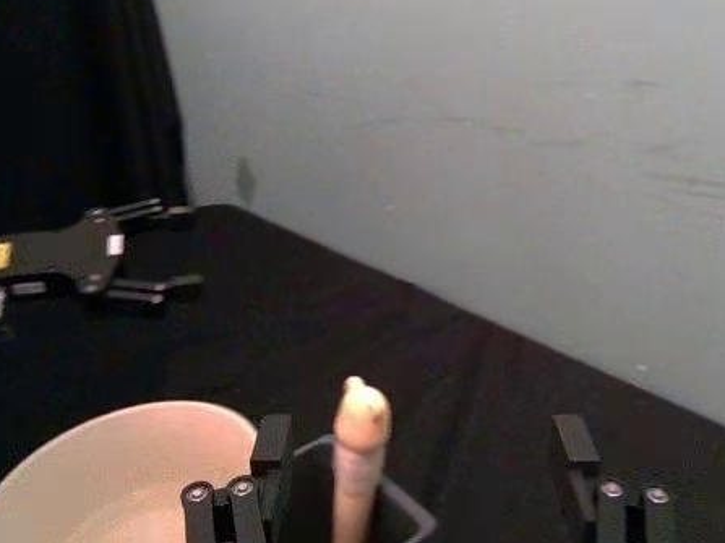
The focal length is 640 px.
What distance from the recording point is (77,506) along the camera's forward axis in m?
0.355

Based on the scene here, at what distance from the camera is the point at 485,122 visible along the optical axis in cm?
51.7

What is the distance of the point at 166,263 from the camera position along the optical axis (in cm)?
78.1

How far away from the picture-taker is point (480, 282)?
0.585 metres

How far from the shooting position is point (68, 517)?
351 millimetres

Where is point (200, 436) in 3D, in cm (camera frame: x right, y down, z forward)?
(-9.1, 9.4, 37.3)

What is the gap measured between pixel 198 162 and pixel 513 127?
2.219ft

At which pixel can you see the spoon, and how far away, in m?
[359,469], 0.216 m

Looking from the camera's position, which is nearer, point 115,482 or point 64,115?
point 115,482

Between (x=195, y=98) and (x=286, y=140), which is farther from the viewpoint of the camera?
(x=195, y=98)

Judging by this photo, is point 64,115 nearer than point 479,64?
No

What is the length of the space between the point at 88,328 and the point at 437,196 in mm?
366

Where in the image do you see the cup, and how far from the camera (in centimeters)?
(96, 527), 35.8 centimeters

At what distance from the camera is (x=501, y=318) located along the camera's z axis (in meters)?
0.573

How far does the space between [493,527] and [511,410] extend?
0.328ft

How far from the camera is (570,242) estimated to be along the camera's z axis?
1.594ft

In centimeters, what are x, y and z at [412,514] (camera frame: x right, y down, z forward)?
(1.7, 7.9, 21.2)

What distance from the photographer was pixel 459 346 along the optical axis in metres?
0.541

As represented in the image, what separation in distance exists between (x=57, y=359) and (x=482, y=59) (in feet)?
1.501
